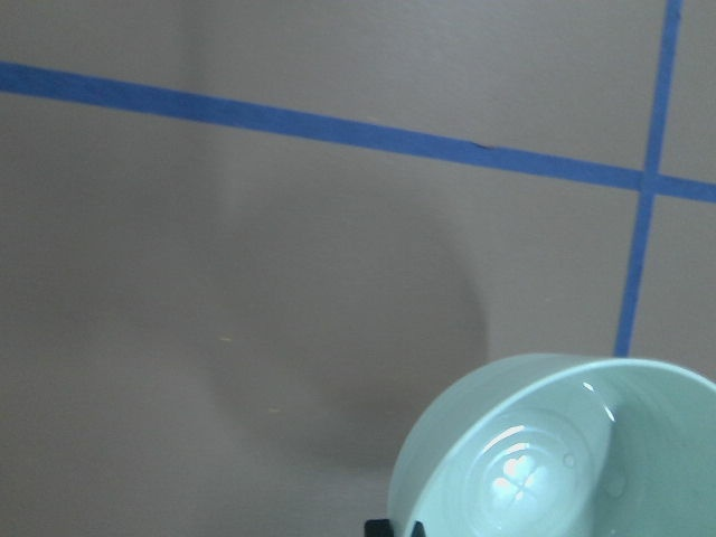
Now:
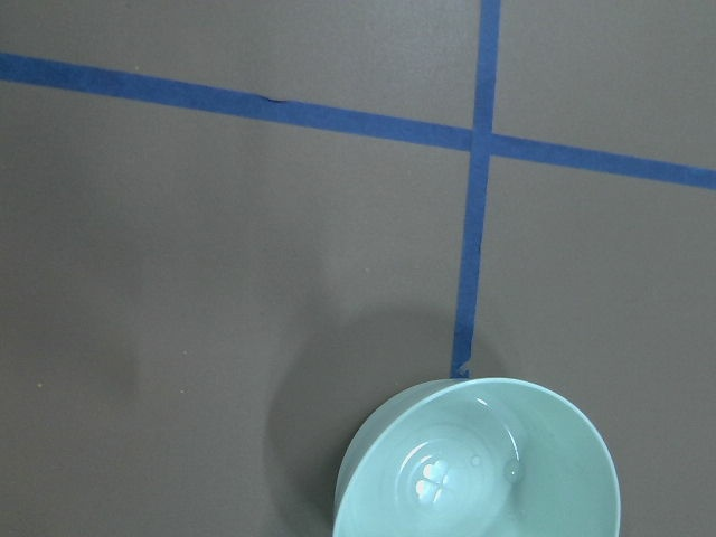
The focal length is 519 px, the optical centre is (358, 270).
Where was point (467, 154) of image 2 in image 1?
[636, 193]
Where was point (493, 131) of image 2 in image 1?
[660, 172]
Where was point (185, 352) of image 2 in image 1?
[398, 376]
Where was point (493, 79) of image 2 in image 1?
[664, 124]
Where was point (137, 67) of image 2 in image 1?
[371, 117]
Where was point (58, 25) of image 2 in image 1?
[306, 76]
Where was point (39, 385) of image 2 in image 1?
[279, 407]
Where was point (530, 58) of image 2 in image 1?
[695, 104]
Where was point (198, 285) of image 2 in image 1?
[412, 316]
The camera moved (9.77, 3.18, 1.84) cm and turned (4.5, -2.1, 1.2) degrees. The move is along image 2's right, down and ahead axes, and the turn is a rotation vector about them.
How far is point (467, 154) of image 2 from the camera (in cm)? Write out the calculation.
In image 1: (636, 193)
Lens distortion: small
Without the rotation = (636, 193) rotated by (-4.5, 2.1, -1.2) degrees = (657, 227)
Parallax in x = 657 − 467 = 190 px
Pixels from centre = 657 − 358 = 299 px
Depth = (focal length × move right − pixels from centre × move ahead) / parallax = (519 × 9.77 − 299 × 1.84) / 190 = (5070.63 − 550.16) / 190 = 4520.47 / 190 = 23.8 cm
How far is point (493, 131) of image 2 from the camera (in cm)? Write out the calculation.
In image 1: (660, 172)
Lens distortion: small
Without the rotation = (660, 172) rotated by (-4.5, 2.1, -1.2) degrees = (680, 205)
Parallax in x = 680 − 493 = 187 px
Pixels from centre = 680 − 358 = 322 px
Depth = (focal length × move right − pixels from centre × move ahead) / parallax = (519 × 9.77 − 322 × 1.84) / 187 = (5070.63 − 592.48) / 187 = 4478.15 / 187 = 23.9 cm
